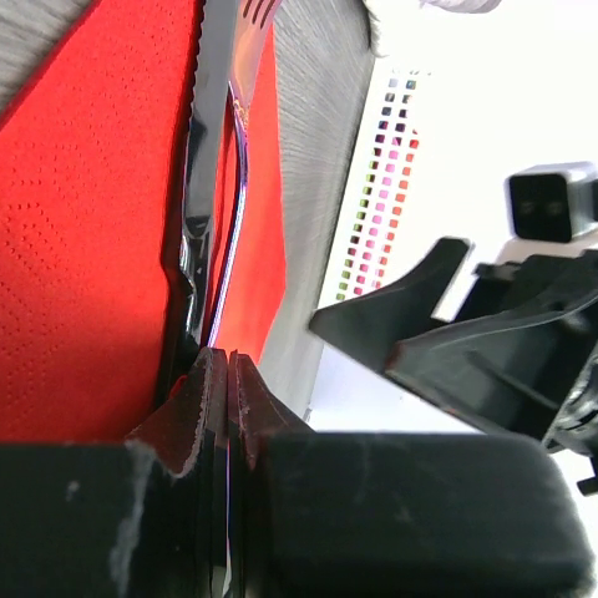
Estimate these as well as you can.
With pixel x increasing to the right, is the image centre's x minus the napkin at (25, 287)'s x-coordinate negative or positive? positive
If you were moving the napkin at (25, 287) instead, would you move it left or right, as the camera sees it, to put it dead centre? right
